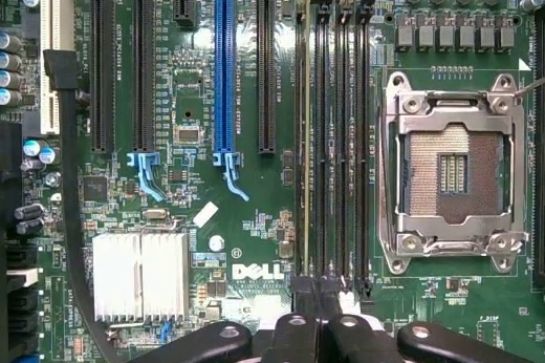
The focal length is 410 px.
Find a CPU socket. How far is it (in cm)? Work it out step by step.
Location: (451, 157)
Opposite edges: (451, 92), (453, 255)
Apparent span = sqrt((453 - 451)^2 + (255 - 92)^2) = 163 px
True span: about 8.3 cm
Distance = focal length * true span / apparent span = 410 * 8.3 / 163 = 20.9 cm
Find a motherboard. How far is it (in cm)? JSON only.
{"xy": [304, 71], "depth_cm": 20.9}
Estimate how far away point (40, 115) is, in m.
0.20
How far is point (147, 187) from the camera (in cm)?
19.5
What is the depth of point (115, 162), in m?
0.21
